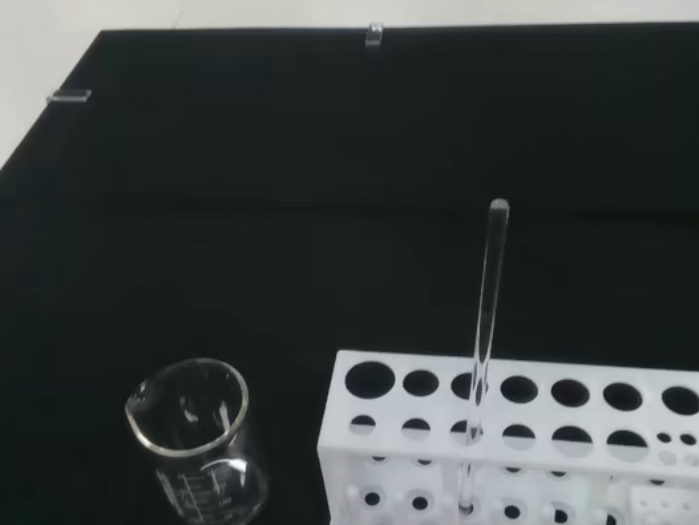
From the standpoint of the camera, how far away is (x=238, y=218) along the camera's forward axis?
73.7cm

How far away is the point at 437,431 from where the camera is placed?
452 millimetres

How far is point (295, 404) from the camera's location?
0.581m

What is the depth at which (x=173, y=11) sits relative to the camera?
8.453 ft

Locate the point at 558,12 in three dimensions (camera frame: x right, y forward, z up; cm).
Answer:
(60.5, 235.7, 72.3)

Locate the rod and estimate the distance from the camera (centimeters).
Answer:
(484, 320), 38.6 centimeters

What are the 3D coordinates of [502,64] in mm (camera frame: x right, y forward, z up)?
(168, 889, 217)

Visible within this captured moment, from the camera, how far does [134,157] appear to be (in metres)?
0.821

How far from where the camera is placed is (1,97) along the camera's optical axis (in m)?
2.305

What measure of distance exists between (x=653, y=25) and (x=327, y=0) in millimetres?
1752

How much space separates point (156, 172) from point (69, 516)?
36.8 cm

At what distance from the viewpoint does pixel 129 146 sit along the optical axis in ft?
2.741

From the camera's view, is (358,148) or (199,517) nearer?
(199,517)

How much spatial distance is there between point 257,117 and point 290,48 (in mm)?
144

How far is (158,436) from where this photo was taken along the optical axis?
49.2 cm

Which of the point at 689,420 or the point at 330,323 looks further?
the point at 330,323

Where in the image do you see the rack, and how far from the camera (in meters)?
(530,457), 0.432 meters

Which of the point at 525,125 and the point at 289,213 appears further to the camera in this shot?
the point at 525,125

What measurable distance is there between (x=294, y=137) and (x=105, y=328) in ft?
0.929
